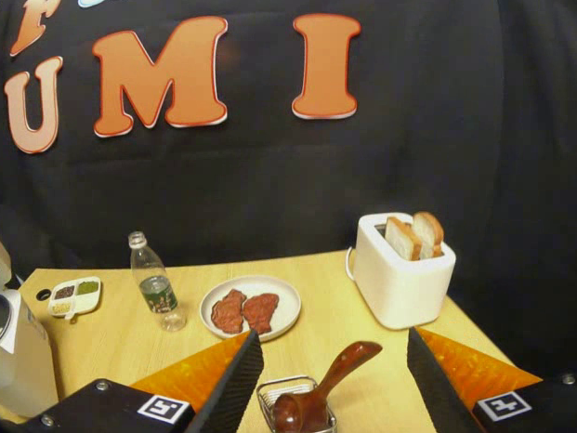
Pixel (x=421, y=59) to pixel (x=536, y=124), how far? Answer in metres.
Somewhere around 0.375 meters.
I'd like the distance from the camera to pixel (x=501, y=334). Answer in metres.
Pixel (x=501, y=334) sits about 0.691 meters away.
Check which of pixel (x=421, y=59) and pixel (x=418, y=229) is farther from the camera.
Pixel (x=421, y=59) lies farther out.
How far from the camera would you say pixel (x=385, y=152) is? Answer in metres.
Pixel (x=385, y=152) sits about 0.742 meters away.
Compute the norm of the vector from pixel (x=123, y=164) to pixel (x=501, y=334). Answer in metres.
About 1.231 meters.
